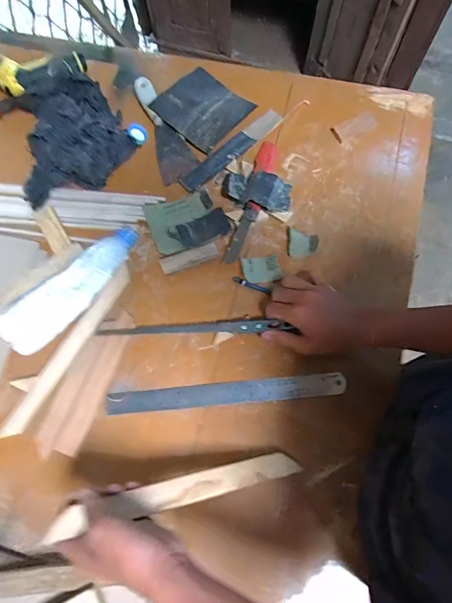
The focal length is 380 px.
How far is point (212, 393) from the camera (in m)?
0.517
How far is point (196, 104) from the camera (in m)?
0.642
